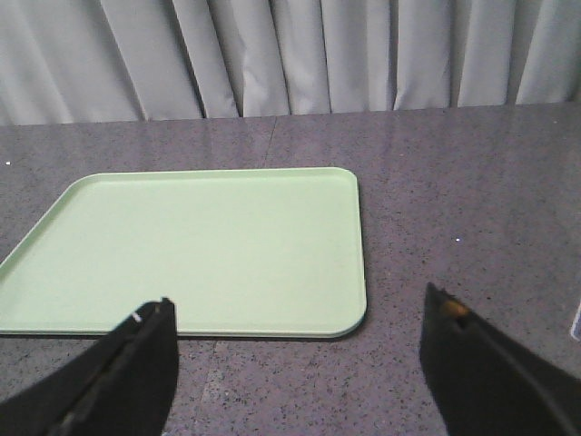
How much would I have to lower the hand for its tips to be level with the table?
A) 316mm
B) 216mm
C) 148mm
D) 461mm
B)
